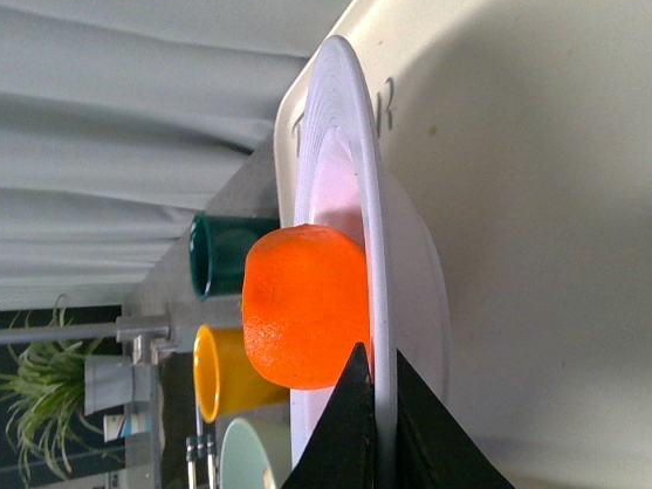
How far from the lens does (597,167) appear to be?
0.154m

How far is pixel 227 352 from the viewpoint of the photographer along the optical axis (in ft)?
1.159

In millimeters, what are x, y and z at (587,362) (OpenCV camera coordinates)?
(88, 40, 156)

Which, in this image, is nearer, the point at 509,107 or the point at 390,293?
the point at 390,293

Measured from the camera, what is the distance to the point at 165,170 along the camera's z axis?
1.581ft

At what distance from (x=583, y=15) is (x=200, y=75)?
244 millimetres

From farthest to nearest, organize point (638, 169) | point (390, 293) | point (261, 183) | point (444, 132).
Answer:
point (261, 183) > point (444, 132) > point (638, 169) > point (390, 293)

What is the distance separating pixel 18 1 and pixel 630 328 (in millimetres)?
289

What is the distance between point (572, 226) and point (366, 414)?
0.123m

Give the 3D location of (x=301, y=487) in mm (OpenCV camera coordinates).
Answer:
(-3, 32, 60)

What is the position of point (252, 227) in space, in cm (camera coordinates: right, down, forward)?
(-6.2, -1.4, 39.0)

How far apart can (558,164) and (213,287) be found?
279 millimetres

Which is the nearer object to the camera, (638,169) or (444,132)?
(638,169)

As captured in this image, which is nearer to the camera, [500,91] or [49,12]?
[500,91]

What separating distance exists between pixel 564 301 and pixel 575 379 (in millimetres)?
27

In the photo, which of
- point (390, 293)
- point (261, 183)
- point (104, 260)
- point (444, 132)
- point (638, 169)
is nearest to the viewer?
point (390, 293)

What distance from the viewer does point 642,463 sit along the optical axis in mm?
140

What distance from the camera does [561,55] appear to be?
0.166m

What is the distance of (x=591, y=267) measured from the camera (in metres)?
0.156

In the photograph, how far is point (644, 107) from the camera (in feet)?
0.465

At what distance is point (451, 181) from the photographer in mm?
215

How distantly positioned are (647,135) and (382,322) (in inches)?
4.59

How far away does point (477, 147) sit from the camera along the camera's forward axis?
0.201 m
